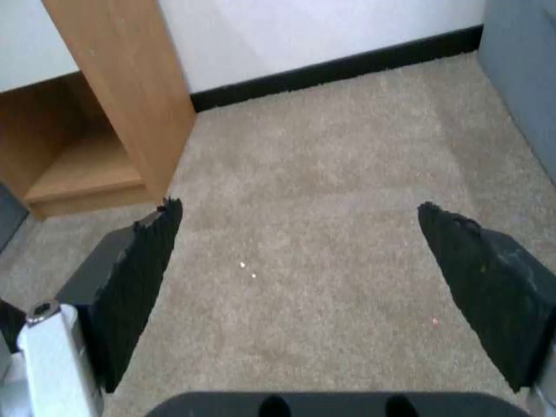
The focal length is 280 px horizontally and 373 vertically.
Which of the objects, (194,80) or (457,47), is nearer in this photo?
(457,47)

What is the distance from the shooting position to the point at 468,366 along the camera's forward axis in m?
0.370

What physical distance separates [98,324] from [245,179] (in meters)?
0.627

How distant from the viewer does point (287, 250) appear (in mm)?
543

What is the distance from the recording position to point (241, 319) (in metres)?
0.487

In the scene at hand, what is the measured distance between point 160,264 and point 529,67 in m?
0.660

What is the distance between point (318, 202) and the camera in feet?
1.935

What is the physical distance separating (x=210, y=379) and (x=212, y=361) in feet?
0.071

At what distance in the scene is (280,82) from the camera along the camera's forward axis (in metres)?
0.854

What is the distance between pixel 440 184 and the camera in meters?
0.540

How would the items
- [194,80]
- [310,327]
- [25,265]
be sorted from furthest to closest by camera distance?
[194,80], [25,265], [310,327]

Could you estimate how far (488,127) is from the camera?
588mm

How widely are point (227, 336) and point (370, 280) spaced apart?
0.249 m

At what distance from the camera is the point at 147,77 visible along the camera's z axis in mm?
703

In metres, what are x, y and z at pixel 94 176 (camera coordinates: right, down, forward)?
(-0.482, -0.063, 0.739)

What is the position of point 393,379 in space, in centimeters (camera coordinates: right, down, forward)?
(15.7, 17.5, 38.3)

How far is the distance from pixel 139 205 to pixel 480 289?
2.527 feet

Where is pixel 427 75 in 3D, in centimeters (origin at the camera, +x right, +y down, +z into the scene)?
(39.1, -26.4, 74.3)

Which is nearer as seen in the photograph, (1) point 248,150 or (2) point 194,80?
(1) point 248,150

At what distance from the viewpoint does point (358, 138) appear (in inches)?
26.34

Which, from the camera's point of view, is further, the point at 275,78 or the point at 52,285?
the point at 275,78

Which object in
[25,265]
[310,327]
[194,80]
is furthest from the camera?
[194,80]

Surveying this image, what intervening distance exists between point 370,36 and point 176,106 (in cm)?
56.0
